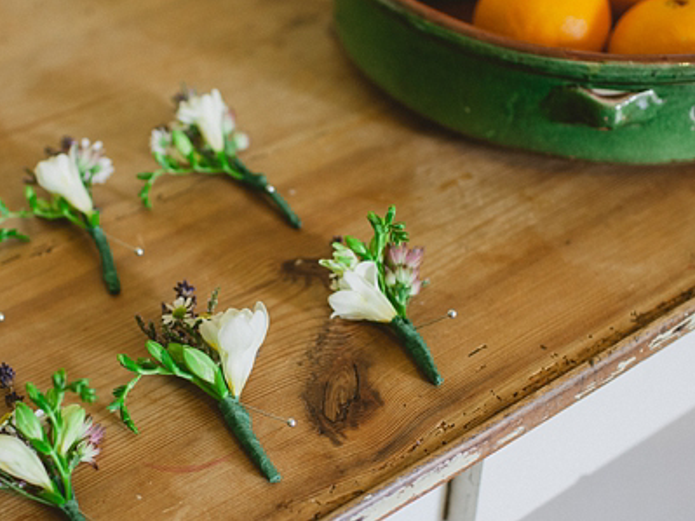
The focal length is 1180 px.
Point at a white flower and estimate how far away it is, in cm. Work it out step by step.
Pixel: (237, 340)
Edges: (232, 394), (242, 309)
Size in the image = sqrt((242 - 232)^2 + (394 - 309)^2) = 86 px
Real size: about 4.1 cm
Depth = focal length * real size / size in the image = 1180 * 4.1 / 86 = 56.3 cm
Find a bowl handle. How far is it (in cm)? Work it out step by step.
Pixel: (601, 107)
Edges: (547, 105), (662, 103)
Size in the image = sqrt((662 - 547)^2 + (105 - 103)^2) = 115 px
Real size: about 6.1 cm
Depth = focal length * real size / size in the image = 1180 * 6.1 / 115 = 62.6 cm
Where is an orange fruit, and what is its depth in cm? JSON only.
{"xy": [680, 25], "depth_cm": 62.7}
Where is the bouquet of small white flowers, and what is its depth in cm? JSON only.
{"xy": [35, 448], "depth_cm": 53.6}
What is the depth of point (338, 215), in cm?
66.9
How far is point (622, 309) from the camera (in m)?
0.61
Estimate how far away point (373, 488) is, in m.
0.54
